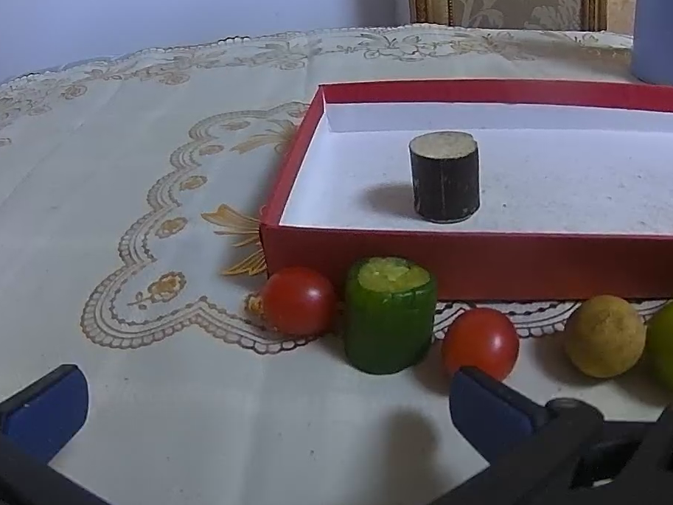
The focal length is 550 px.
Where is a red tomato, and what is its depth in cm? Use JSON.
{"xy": [300, 300], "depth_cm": 19.6}
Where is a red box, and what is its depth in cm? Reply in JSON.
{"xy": [565, 263], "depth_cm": 18.8}
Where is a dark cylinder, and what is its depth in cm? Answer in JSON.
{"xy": [444, 176], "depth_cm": 24.4}
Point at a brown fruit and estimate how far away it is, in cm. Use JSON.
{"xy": [604, 336], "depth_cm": 15.4}
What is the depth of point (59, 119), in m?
0.504
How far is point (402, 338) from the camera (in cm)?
17.8
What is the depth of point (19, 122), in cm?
52.3
